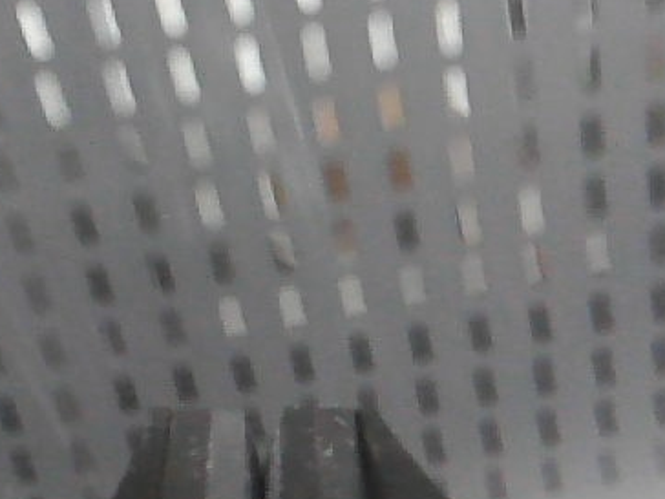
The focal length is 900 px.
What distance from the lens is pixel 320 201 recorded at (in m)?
0.22

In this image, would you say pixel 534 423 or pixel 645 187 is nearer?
pixel 645 187

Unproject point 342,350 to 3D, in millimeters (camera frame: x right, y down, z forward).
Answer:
(3, 27, 239)

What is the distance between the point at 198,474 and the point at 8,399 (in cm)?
15.7

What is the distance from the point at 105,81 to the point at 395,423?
118 millimetres

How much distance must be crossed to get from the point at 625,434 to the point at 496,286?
60 millimetres

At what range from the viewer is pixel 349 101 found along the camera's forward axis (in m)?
0.22

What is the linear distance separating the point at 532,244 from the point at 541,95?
3.8 cm

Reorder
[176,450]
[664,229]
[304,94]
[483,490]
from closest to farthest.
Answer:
[176,450]
[304,94]
[664,229]
[483,490]

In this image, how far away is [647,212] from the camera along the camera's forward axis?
0.24 meters

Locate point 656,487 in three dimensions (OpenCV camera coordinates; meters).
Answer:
(0.091, 0.067, 0.265)

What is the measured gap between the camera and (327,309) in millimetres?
234

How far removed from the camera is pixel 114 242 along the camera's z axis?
222mm

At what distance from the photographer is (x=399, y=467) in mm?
97

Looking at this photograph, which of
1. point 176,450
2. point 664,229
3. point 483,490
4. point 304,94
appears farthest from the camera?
point 483,490

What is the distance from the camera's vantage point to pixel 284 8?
207mm

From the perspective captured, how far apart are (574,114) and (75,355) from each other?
0.14m

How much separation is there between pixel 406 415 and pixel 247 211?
0.07 m

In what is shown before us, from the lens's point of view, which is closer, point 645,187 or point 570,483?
point 645,187

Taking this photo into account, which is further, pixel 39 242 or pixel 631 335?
pixel 631 335

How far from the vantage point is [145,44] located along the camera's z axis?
0.21 meters

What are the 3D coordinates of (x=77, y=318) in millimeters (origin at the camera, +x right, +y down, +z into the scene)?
(-65, 18, 227)

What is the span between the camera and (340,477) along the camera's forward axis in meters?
0.10
